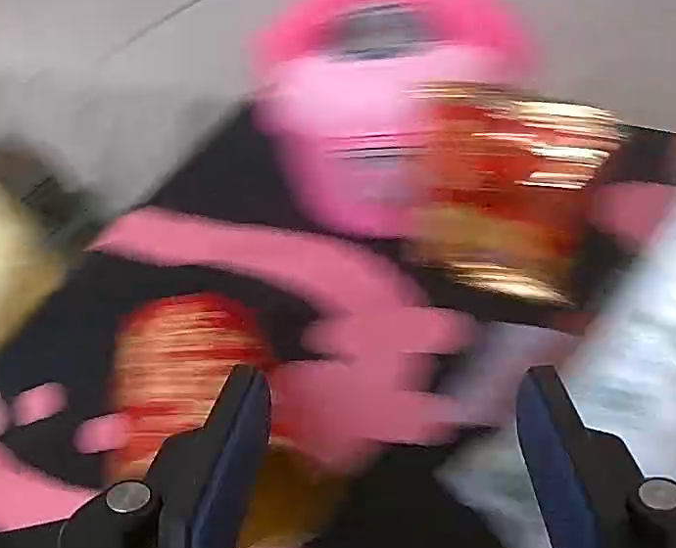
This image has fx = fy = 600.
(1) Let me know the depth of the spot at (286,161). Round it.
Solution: About 14 inches.
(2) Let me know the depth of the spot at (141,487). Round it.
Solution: About 3 inches.
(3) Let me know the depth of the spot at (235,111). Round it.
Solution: About 16 inches.
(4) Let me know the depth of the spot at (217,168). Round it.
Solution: About 15 inches.
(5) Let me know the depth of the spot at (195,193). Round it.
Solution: About 14 inches.
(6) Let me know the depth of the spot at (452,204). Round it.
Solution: About 9 inches.
